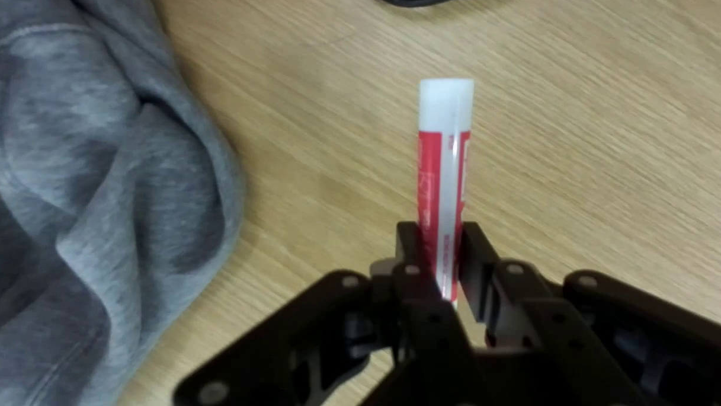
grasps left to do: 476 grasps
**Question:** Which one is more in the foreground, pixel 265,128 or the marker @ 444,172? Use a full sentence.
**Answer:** Weighing pixel 265,128 against the marker @ 444,172 for camera distance, the nearer is the marker @ 444,172.

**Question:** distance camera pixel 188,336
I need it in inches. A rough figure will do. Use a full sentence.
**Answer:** The distance from the camera to pixel 188,336 is 10 inches.

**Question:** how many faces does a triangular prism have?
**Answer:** five faces

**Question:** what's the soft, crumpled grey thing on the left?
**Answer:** it looks like a piece of clothing, probably a sweatshirt.

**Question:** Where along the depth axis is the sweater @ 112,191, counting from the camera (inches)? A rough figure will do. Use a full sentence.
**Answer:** The distance from the camera to the sweater @ 112,191 is 6 inches.

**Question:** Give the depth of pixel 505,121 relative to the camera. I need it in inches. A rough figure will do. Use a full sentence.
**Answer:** The distance from the camera to pixel 505,121 is 8 inches.

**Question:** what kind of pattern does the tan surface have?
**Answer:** it has a fine, streaky wood grain pattern.

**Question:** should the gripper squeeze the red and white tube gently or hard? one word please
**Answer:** gently

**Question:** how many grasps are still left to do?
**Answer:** there are 476 grasps left to do.

